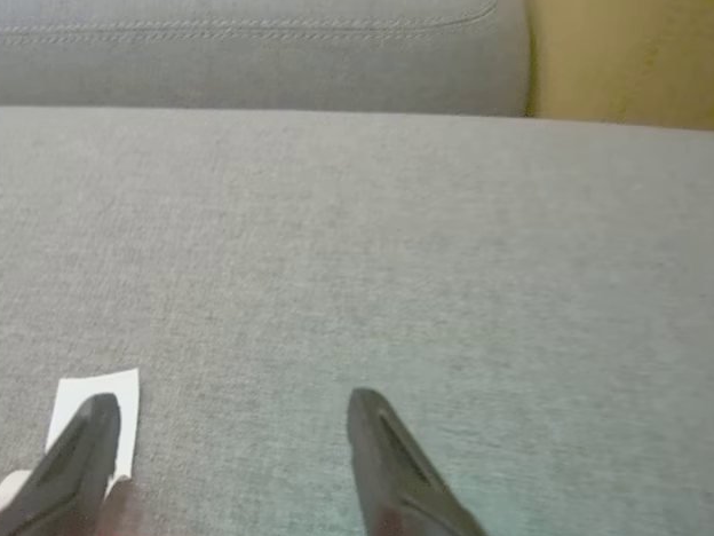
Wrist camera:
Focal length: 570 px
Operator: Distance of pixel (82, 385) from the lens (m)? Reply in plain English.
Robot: The camera sees pixel (82, 385) at a depth of 0.150 m.
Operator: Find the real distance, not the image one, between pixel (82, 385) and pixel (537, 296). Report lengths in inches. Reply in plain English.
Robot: Measured point to point, pixel (82, 385) and pixel (537, 296) are 5.7 in apart.
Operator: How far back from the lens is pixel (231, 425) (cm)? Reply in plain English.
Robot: Pixel (231, 425) sits 14.8 cm from the camera.
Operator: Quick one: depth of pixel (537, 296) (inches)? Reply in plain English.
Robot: Seen from the camera, pixel (537, 296) lies at a depth of 7.7 in.
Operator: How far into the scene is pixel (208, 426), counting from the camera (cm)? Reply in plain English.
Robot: Pixel (208, 426) sits 14.7 cm from the camera.
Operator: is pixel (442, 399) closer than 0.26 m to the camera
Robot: yes
